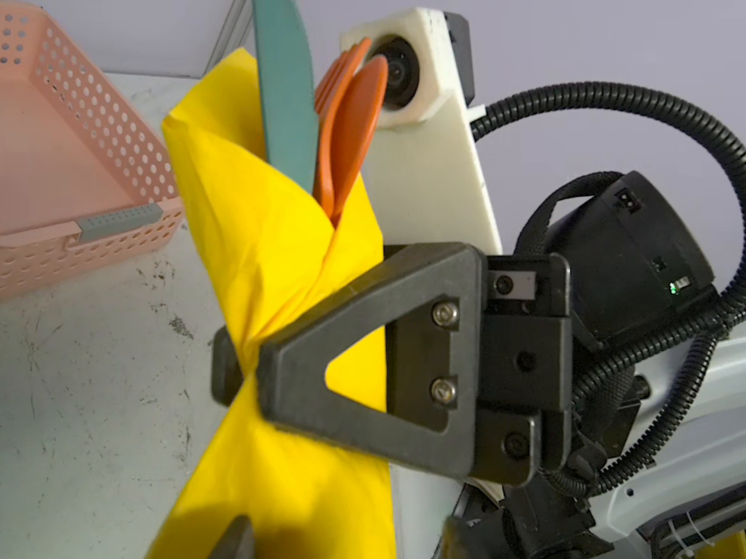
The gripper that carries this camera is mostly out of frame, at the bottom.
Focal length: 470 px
Input: How far are the gripper fingertips from the teal knife? (Unit: millimeters)
Output: 106
